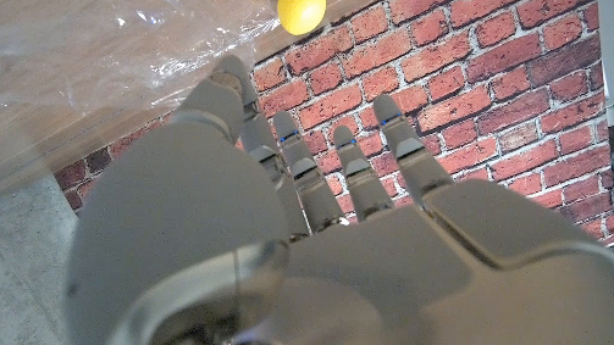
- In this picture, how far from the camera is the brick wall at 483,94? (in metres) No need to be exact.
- approximately 0.74m
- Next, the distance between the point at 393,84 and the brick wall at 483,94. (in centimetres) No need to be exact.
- approximately 24cm
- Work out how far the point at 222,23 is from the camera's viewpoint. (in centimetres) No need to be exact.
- approximately 35cm
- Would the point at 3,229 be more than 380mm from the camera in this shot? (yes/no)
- yes
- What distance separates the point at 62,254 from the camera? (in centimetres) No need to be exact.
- approximately 87cm
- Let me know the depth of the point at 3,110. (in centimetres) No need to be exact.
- approximately 28cm
